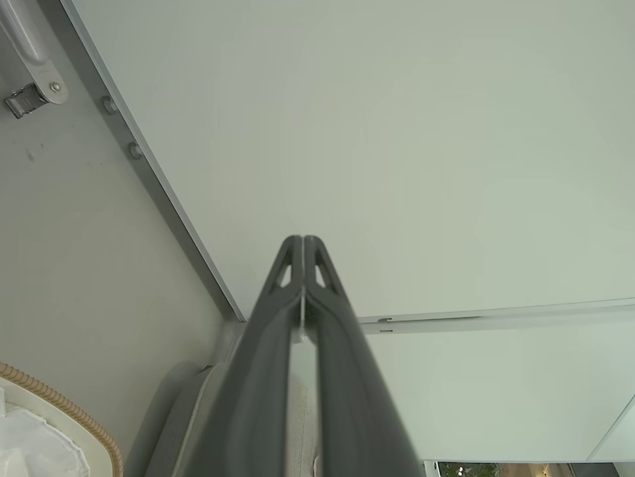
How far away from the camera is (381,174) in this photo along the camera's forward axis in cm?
62.9

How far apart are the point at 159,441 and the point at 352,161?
669 millimetres

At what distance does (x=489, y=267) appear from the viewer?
74.5 centimetres

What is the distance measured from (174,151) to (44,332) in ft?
1.283

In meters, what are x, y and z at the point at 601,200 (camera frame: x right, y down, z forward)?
(0.521, -0.070, 0.605)

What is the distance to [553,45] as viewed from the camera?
1.511 ft

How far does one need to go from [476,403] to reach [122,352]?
1085 millimetres

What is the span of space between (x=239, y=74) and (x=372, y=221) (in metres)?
0.390

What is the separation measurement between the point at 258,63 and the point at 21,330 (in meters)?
0.548

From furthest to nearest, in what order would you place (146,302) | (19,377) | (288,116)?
(146,302) → (288,116) → (19,377)

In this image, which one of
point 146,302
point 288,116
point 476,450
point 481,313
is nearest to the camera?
point 288,116

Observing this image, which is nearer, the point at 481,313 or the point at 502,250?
the point at 502,250

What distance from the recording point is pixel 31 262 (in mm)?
453

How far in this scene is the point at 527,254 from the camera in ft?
2.322

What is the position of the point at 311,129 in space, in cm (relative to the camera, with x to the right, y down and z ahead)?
(-1.0, -19.9, 58.2)

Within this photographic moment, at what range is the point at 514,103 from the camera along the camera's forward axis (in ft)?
1.699

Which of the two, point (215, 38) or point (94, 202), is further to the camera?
point (94, 202)

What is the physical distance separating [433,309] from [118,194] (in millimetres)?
804

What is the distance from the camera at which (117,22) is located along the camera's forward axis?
48.6cm

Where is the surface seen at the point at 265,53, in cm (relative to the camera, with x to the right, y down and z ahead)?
(-8.3, -30.0, 50.6)

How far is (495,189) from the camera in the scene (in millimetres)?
618

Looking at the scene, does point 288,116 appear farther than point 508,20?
Yes

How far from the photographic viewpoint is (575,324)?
2.627 feet
